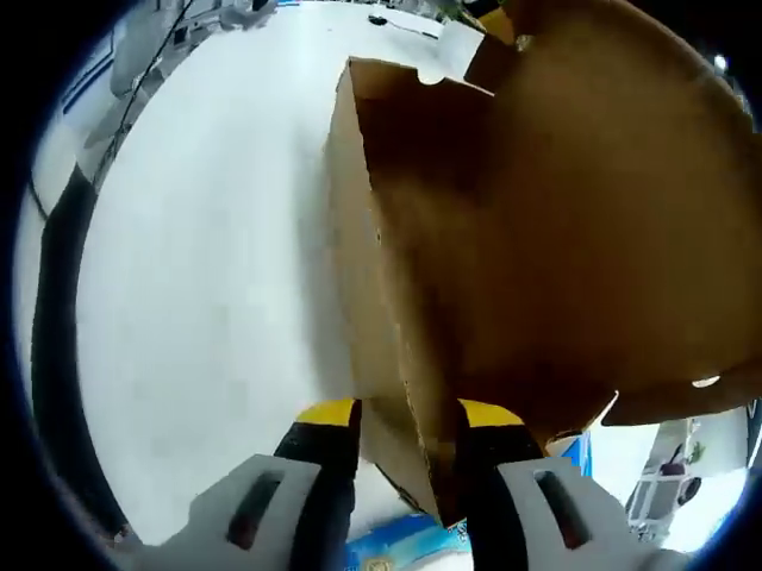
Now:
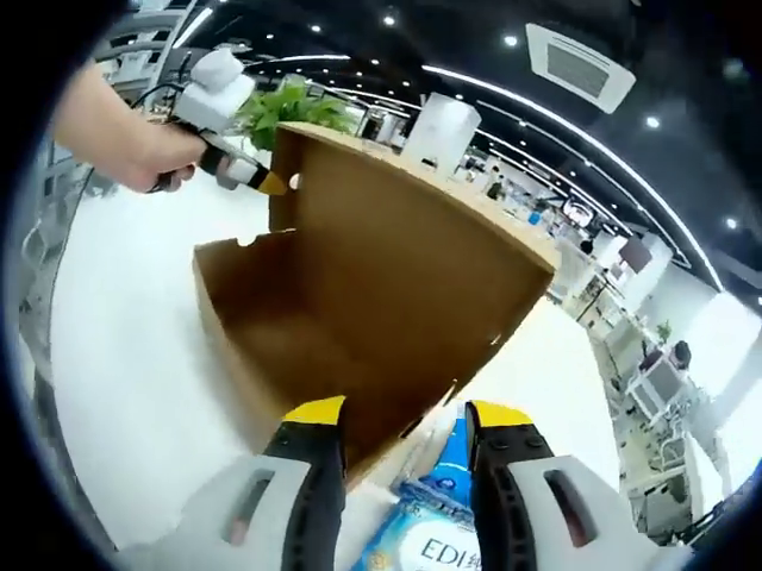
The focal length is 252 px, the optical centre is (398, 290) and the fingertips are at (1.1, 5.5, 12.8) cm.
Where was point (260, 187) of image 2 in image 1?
[480, 18]
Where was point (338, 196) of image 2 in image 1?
[577, 79]
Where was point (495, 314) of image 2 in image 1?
[721, 357]
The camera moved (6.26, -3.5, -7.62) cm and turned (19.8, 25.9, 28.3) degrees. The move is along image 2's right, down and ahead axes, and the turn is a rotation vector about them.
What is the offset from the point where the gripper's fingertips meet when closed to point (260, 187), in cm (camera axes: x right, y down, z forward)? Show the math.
Match in image 1: (480, 18)
Lens distortion: too large to triangulate
Depth by eye ≈ 22.7 cm
Right of the camera ≈ -15.1 cm
Down from the camera ≈ -11.2 cm
From the fingertips = (right, down, depth) − fingertips = (-15.1, -11.2, 22.7) − (1.1, 5.5, 12.8) = (-16.2, -16.7, 9.9) cm
Is that point where the fingertips would close? no
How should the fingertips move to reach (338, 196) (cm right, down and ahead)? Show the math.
Match in image 1: (577, 79)
Lens distortion: too large to triangulate
Depth by eye ≈ 23.7 cm
Right of the camera ≈ -6.1 cm
Down from the camera ≈ -9.4 cm
From the fingertips = (right, down, depth) − fingertips = (-6.1, -9.4, 23.7) − (1.1, 5.5, 12.8) = (-7.2, -14.9, 10.9) cm
Is that point where the fingertips would close? no
